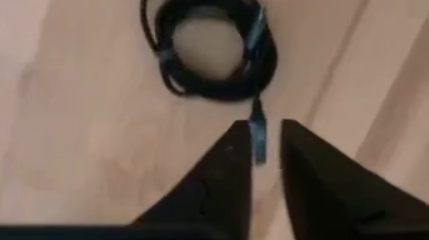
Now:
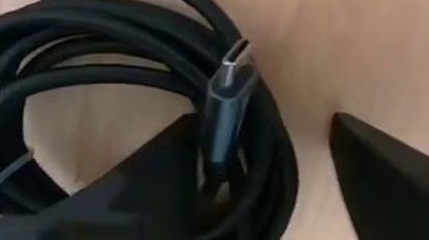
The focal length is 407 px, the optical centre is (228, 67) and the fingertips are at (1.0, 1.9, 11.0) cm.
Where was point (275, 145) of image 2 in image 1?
[270, 47]
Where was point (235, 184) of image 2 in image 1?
[252, 60]
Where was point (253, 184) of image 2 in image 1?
[264, 58]
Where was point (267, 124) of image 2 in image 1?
[267, 38]
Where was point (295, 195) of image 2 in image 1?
[276, 66]
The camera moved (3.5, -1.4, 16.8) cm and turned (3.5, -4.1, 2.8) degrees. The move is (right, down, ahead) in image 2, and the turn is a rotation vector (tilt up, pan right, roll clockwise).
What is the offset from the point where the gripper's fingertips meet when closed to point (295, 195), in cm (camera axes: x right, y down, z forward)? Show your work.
Same point in image 1: (276, 66)
Lens distortion: small
Without the rotation = (276, 66) rotated by (-3.5, 4.1, -2.8) degrees = (306, 88)
Disparity in y = 88 - 195 = -107 px
Pixels from centre = 88 - 67 = 21 px
Depth = (focal length · move down - pixels from centre · move ahead) / disparity = (407 · (-1.4) - 21 · 16.8) / (-107) = (-569.8 - 352.8) / (-107) = -922.6 / (-107) = 8.6 cm
Right of the camera = (x - centre x) · depth / focal length = (295 - 228) · 8.6 / 407 = 1.4 cm
Down from the camera = (y - centre y) · depth / focal length = (195 - 67) · 8.6 / 407 = 2.7 cm
From the fingertips = (right, down, depth) - fingertips = (1.4, 2.7, 8.6) - (1.0, 1.9, 11.0) = (0.4, 0.8, -2.4) cm
Between the fingers? yes
